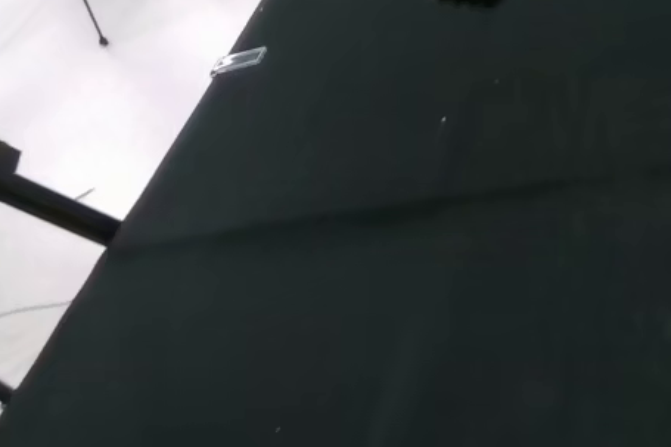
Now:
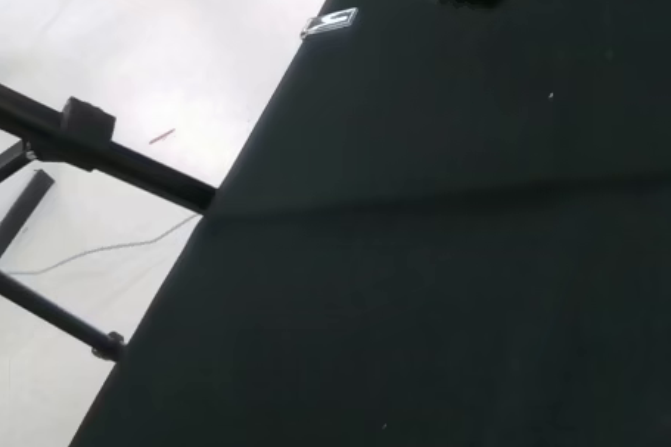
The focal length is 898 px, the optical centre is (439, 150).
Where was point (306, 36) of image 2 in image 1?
[215, 74]
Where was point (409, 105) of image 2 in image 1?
[311, 134]
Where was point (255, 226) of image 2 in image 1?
[159, 253]
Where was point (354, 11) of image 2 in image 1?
[264, 50]
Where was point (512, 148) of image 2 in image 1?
[406, 169]
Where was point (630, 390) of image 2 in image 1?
[504, 379]
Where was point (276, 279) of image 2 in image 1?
[177, 301]
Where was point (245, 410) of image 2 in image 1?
[142, 426]
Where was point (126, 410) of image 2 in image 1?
[23, 434]
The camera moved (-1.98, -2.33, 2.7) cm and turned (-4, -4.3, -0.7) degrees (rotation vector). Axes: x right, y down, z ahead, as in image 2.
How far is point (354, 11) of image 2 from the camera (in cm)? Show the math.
Match in image 1: (264, 50)
Lens distortion: small
Corrected for the turn = (264, 50) rotated by (4, 4.3, 0.7) degrees = (333, -14)
Disparity in y = -14 - 11 = -25 px
Pixels from centre = -14 - 150 = -164 px
Depth = (focal length * move down - pixels from centre * move ahead) / disparity = (898 * (-2.33) - (-164) * 2.7) / (-25) = (-2092.34 - (-442.8)) / (-25) = -1649.54 / (-25) = 66.0 cm
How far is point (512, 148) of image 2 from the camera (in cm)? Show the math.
Match in image 1: (406, 169)
Lens distortion: small
Corrected for the turn = (406, 169) rotated by (4, 4.3, 0.7) degrees = (474, 106)
Disparity in y = 106 - 148 = -42 px
Pixels from centre = 106 - 150 = -44 px
Depth = (focal length * move down - pixels from centre * move ahead) / disparity = (898 * (-2.33) - (-44) * 2.7) / (-42) = (-2092.34 - (-118.8)) / (-42) = -1973.54 / (-42) = 47.0 cm
